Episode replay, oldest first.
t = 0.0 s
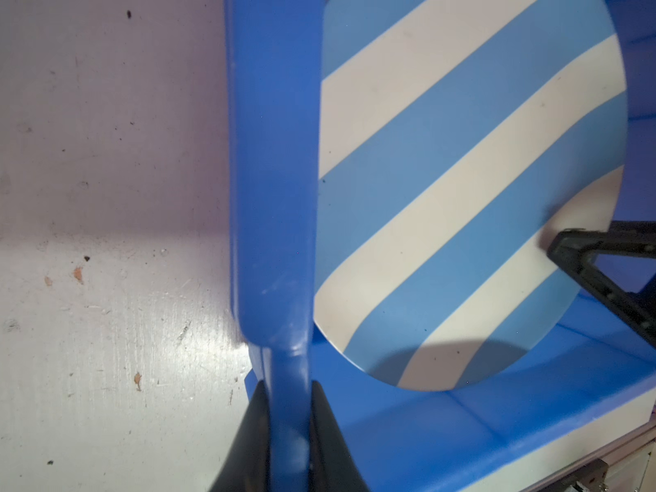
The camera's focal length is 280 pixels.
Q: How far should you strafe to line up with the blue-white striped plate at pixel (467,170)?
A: Lining my fingers up with the blue-white striped plate at pixel (467,170) takes a sideways move of 0.090 m to the right.
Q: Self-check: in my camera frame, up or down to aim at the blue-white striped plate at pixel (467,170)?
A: To point straight at the blue-white striped plate at pixel (467,170), the robot's hand shifts in its camera picture up.
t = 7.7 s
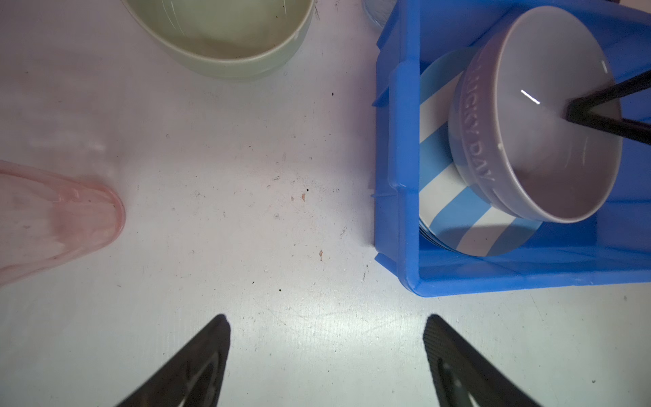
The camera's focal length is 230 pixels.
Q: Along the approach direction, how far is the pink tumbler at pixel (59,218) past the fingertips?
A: To be level with the pink tumbler at pixel (59,218), the gripper must still advance 0.074 m.
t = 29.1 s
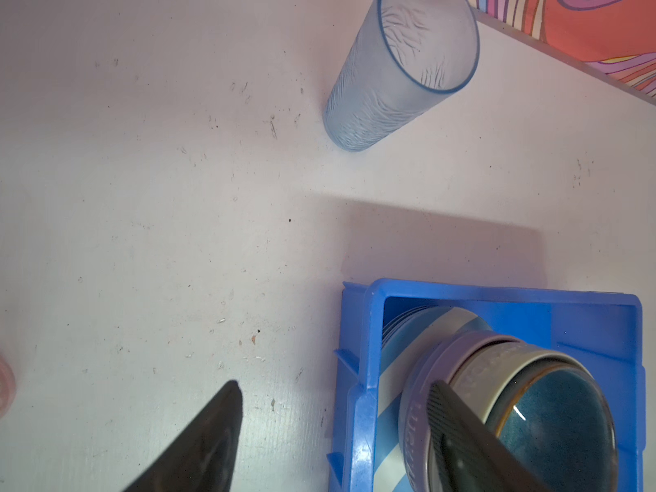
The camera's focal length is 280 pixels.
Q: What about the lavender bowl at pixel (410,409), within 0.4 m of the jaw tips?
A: yep
